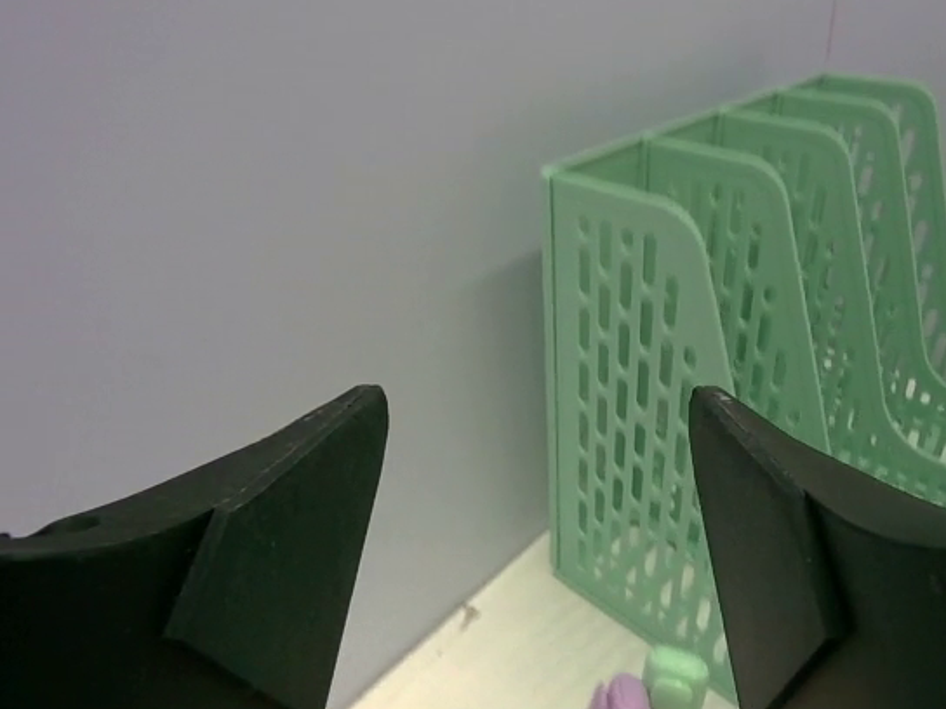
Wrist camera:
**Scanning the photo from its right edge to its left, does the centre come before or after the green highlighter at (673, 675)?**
after

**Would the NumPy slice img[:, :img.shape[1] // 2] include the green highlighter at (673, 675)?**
no

